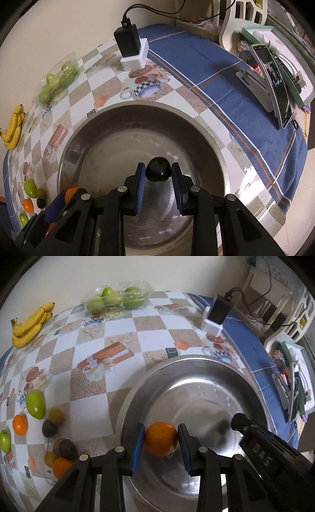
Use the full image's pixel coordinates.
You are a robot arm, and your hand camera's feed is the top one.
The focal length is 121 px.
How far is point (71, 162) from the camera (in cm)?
15.1
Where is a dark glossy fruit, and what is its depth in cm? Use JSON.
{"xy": [158, 170], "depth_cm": 11.8}
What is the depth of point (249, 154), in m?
0.138
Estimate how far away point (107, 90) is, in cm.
21.8
